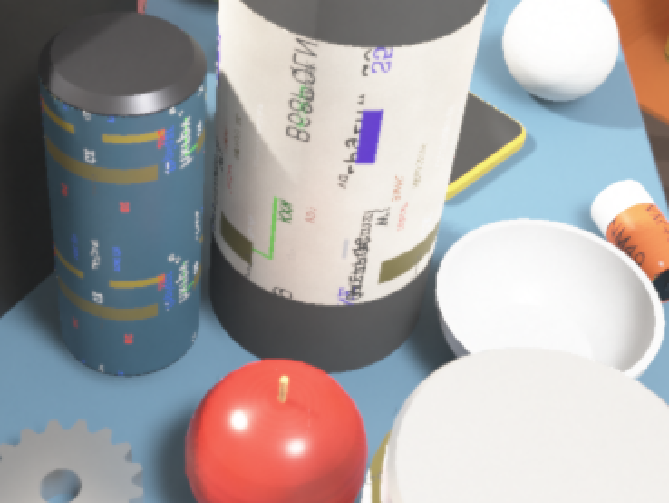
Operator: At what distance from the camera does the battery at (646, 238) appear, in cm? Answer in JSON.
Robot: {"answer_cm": 50.0}
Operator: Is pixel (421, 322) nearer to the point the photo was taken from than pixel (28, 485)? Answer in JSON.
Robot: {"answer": false}
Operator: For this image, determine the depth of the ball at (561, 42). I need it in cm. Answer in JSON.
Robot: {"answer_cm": 56.0}
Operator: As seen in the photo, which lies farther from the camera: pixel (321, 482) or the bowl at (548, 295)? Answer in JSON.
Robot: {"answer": "bowl at (548, 295)"}
